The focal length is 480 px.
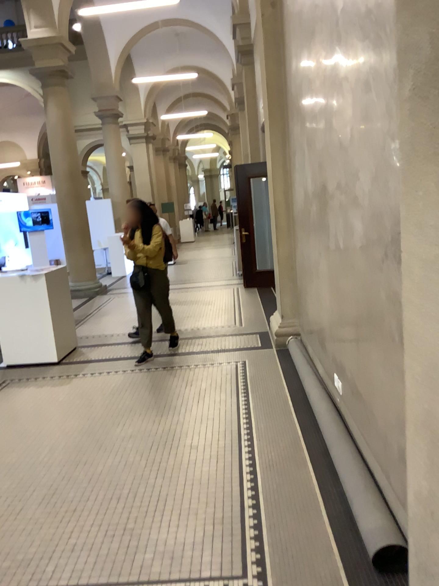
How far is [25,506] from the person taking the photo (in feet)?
8.77

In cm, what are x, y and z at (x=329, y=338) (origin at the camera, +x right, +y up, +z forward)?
(77, -34, 343)

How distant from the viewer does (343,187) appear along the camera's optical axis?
2.59m

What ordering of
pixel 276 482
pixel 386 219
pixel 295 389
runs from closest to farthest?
pixel 386 219
pixel 276 482
pixel 295 389

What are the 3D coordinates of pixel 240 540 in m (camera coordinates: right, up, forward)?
(0.09, -1.16, 2.25)

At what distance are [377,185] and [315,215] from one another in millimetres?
1642

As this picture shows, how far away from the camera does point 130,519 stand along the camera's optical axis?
2.47 m

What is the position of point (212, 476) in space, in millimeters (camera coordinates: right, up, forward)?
(-45, -1064, 2789)

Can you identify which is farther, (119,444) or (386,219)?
(119,444)

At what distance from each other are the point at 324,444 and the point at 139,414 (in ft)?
4.87

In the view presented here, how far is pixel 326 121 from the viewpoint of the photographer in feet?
9.29

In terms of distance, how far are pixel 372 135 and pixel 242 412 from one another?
7.49ft

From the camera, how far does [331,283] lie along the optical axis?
3162 mm

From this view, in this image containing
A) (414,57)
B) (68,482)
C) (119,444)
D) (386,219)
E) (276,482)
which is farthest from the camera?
(119,444)

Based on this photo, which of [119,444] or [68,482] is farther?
[119,444]

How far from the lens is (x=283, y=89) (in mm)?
4188

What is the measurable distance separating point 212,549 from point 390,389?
109 centimetres

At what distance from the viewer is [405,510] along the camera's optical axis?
78.2 inches

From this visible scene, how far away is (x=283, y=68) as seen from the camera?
13.5 ft

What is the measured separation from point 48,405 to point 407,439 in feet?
11.4

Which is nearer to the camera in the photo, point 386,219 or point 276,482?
point 386,219

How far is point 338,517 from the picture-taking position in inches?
91.4

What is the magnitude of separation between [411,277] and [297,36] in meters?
2.97
